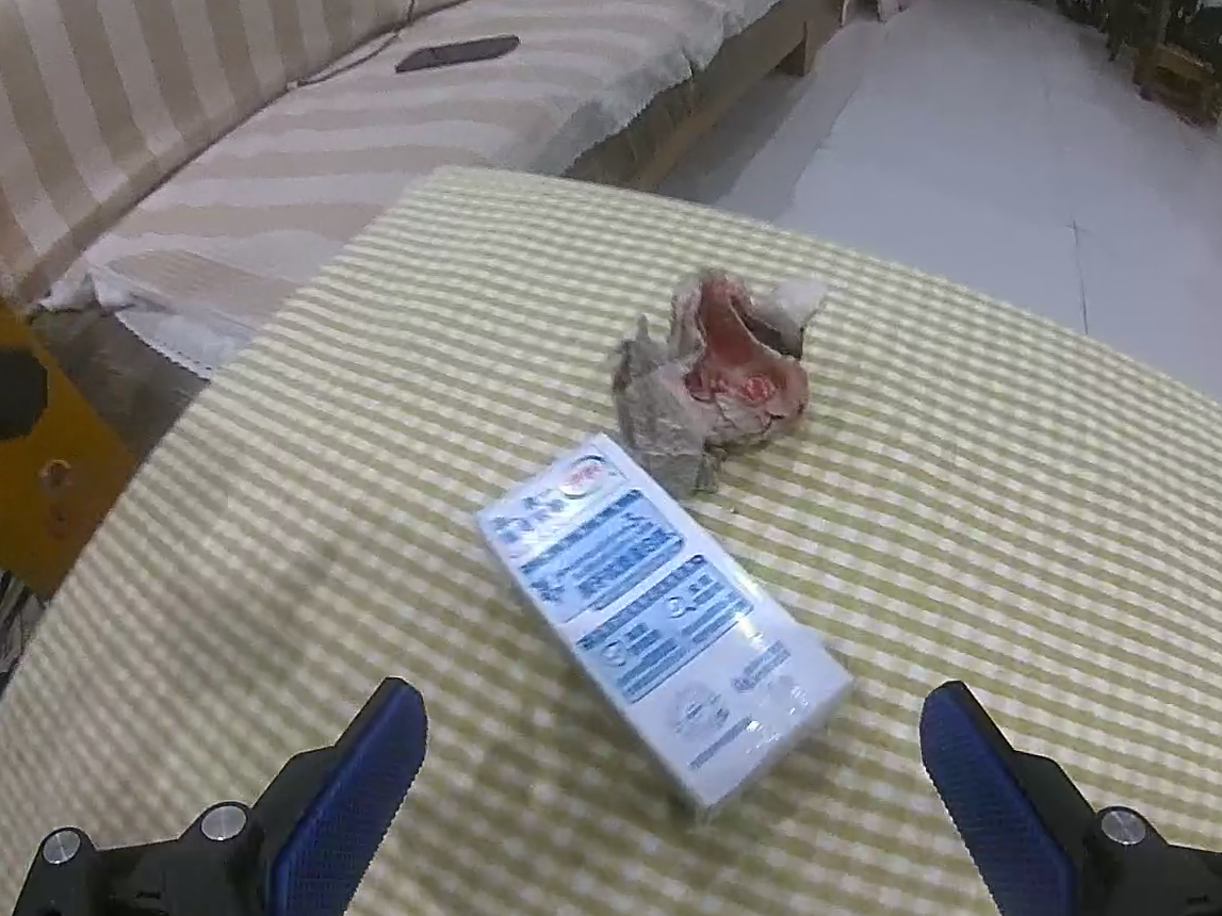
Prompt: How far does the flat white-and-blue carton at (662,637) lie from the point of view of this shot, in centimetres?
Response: 16.1

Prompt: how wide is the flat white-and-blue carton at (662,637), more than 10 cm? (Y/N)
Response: N.

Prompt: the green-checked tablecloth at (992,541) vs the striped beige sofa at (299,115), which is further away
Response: striped beige sofa

